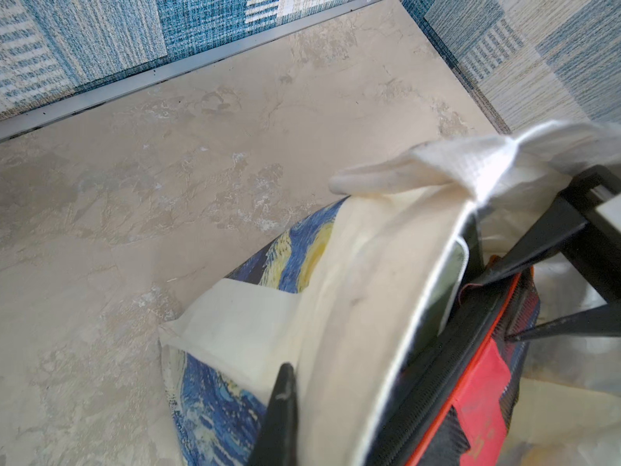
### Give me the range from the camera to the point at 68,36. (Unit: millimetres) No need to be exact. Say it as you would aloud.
two hundred seventy-six millimetres

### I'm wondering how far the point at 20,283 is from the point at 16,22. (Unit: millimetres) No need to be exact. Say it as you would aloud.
two hundred forty-four millimetres

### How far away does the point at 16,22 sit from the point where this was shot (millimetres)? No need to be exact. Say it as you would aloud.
two hundred forty millimetres

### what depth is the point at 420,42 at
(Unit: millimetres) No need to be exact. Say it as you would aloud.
five hundred forty-nine millimetres

